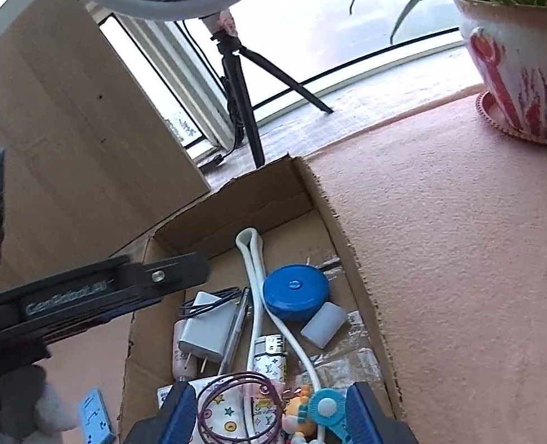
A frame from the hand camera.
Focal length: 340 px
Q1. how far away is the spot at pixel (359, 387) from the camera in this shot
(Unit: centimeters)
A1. About 9.9 cm

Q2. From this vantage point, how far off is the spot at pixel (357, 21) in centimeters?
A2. About 52.7 cm

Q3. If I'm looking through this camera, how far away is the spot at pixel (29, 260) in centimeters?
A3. About 49.1 cm

